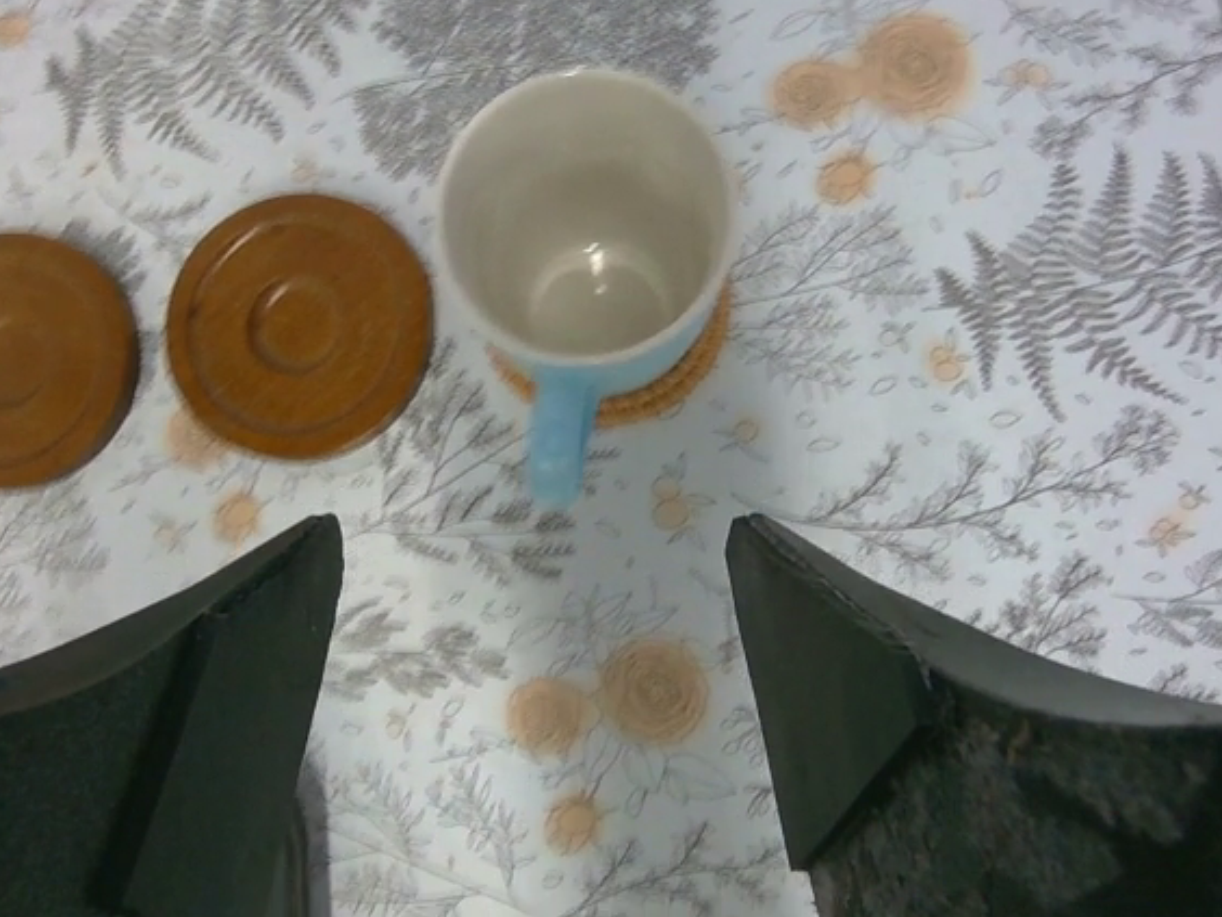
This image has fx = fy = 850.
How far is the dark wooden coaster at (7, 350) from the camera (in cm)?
35.9
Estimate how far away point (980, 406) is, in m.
0.314
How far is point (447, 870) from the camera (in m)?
0.308
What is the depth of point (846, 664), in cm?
9.2
